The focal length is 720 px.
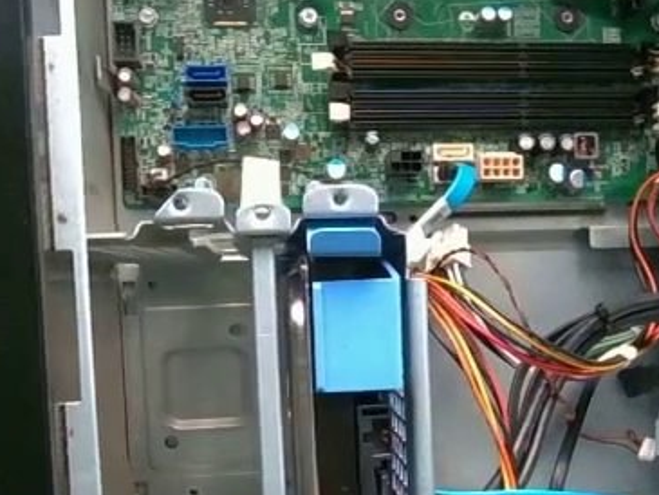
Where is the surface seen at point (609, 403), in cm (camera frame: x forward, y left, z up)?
(33.6, -13.6, -7.6)

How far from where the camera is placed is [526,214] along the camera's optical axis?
33.2cm

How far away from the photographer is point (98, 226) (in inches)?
10.76

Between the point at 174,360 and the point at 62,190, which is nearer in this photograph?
the point at 62,190

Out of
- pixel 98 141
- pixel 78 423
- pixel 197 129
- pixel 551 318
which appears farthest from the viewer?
pixel 551 318

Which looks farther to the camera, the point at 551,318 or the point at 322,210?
the point at 551,318

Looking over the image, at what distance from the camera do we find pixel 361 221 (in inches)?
6.67

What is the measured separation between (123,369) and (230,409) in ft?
0.164

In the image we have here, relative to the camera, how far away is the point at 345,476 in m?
0.170

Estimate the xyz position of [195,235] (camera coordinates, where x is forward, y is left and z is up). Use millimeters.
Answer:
(197, 36, 3)

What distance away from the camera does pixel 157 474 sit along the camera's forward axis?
0.315 meters

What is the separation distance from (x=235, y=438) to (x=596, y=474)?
0.573ft

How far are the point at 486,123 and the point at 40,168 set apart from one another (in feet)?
0.699

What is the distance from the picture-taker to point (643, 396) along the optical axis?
337mm

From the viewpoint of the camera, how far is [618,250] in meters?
0.336

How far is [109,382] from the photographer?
286 mm

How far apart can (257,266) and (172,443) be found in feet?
0.587

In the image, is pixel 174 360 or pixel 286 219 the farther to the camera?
pixel 174 360

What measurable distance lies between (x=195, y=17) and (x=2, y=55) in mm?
177

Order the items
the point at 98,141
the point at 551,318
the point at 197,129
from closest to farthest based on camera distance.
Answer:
1. the point at 98,141
2. the point at 197,129
3. the point at 551,318

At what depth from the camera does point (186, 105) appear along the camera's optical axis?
12.26 inches

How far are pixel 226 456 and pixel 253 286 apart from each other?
0.570 feet

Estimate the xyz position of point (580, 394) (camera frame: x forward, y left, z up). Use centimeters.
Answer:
(33.3, -12.0, -7.1)
